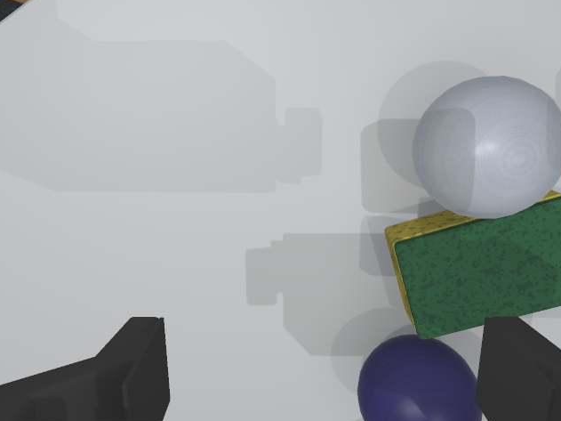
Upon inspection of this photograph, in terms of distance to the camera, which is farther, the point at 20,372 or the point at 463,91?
the point at 20,372

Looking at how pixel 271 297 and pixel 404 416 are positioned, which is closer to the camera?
pixel 404 416

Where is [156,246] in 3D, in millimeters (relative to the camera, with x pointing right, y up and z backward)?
(-76, -22, -260)

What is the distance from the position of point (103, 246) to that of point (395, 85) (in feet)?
0.64

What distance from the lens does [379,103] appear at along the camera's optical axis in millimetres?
234

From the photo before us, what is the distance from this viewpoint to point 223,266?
0.26m

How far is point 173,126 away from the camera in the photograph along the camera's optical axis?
241mm

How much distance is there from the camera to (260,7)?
0.22 metres

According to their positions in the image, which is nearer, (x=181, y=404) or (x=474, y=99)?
(x=474, y=99)

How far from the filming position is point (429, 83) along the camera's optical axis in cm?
23.0

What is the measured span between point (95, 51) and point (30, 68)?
3.9 centimetres

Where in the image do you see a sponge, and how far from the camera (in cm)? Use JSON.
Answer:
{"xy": [487, 265], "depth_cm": 22.2}

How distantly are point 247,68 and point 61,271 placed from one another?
0.555 feet

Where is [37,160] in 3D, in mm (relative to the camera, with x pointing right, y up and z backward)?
(-142, 29, -248)

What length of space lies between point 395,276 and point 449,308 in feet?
0.13

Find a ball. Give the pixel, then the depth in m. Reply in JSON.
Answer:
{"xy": [490, 147], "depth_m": 0.175}

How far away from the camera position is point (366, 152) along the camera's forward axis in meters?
0.24

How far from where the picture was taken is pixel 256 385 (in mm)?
284

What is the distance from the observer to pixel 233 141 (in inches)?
9.52
